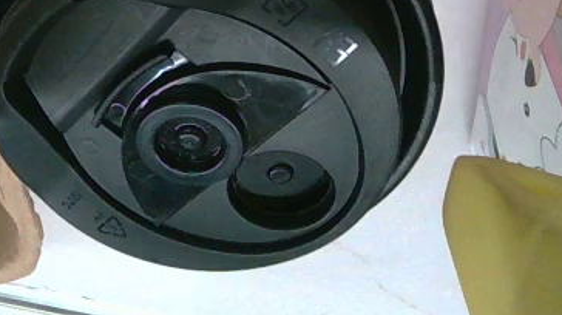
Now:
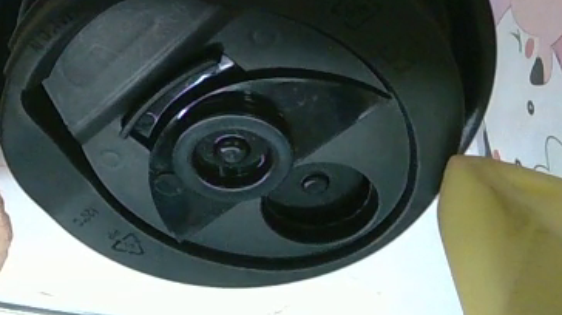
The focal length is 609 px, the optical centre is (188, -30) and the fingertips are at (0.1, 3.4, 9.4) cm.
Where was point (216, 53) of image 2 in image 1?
[168, 49]
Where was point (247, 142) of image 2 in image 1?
[203, 130]
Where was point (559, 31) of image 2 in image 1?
[544, 32]
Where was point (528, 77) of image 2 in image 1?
[523, 79]
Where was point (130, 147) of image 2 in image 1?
[104, 135]
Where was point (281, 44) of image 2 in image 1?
[225, 40]
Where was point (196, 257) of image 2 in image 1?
[174, 240]
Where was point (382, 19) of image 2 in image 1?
[309, 16]
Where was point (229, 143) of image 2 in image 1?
[187, 130]
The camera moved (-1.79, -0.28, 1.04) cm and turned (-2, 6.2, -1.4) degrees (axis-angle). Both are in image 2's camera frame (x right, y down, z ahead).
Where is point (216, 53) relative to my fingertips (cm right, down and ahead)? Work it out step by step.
Same point in image 1: (168, 49)
Lens distortion: small
Corrected for the turn = (168, 49) rotated by (2, -6.2, 1.4) degrees = (100, 27)
Disparity in x = 100 - 216 = -116 px
Pixels from centre = 100 - 188 = -88 px
Depth = (focal length × move right - pixels from centre × move ahead) / disparity = (609 × (-1.79) - (-88) × 1.04) / (-116) = (-1090.11 - (-91.52)) / (-116) = -998.59 / (-116) = 8.6 cm
Right of the camera = (x - centre x) × depth / focal length = (216 - 188) × 8.6 / 609 = 0.4 cm
Down from the camera = (y - centre y) × depth / focal length = (53 - (-30)) × 8.6 / 609 = 1.2 cm
Offset = (right, down, depth) - fingertips = (0.4, 1.2, 8.6) - (0.1, 3.4, 9.4) = (0.3, -2.2, -0.8) cm
Would the fingertips close on that exact spot? no
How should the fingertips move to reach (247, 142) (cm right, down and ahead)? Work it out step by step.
Same point in image 1: (203, 130)
Lens distortion: small
Corrected for the turn = (203, 130) rotated by (2, -6.2, 1.4) degrees = (133, 107)
Disparity in x = 133 - 247 = -114 px
Pixels from centre = 133 - 188 = -55 px
Depth = (focal length × move right - pixels from centre × move ahead) / disparity = (609 × (-1.79) - (-55) × 1.04) / (-114) = (-1090.11 - (-57.2)) / (-114) = -1032.91 / (-114) = 9.1 cm
Right of the camera = (x - centre x) × depth / focal length = (247 - 188) × 9.1 / 609 = 0.9 cm
Down from the camera = (y - centre y) × depth / focal length = (142 - (-30)) × 9.1 / 609 = 2.6 cm
Offset = (right, down, depth) - fingertips = (0.9, 2.6, 9.1) - (0.1, 3.4, 9.4) = (0.8, -0.8, -0.3) cm
Would the fingertips close on that exact spot? yes
